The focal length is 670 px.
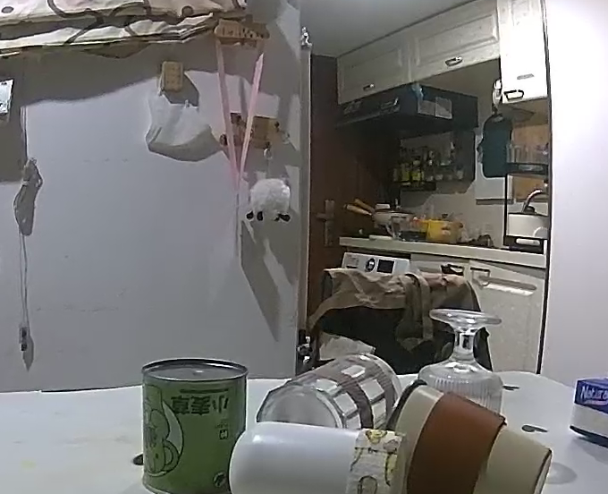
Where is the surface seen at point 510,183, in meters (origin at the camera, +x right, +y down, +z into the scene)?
(0.780, -0.274, 2.456)

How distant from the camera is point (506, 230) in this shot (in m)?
2.431

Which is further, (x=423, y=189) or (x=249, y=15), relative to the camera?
(x=423, y=189)

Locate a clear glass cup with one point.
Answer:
(331,396)

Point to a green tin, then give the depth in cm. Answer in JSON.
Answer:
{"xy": [194, 427], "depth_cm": 40.9}

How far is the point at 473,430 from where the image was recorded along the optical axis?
39.5 centimetres

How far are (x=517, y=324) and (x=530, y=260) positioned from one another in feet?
0.744

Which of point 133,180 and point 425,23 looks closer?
point 133,180

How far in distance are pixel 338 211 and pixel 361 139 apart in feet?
1.462

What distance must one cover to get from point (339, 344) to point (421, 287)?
23.5 centimetres

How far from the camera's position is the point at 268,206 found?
133.9 centimetres

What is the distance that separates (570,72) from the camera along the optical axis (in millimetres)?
2051

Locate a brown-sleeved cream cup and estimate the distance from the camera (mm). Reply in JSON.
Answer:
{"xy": [474, 454], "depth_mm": 386}

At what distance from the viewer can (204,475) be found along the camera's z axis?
0.411 meters

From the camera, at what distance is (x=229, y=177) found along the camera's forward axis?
4.455ft

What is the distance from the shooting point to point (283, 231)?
1403mm

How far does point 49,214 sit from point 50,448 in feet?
2.709

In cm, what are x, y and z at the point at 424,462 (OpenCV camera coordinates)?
(7.7, 12.9, 39.5)

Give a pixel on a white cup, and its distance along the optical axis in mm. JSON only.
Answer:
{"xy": [313, 476], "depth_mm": 356}

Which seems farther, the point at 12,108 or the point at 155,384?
the point at 12,108

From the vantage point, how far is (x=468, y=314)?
521 millimetres
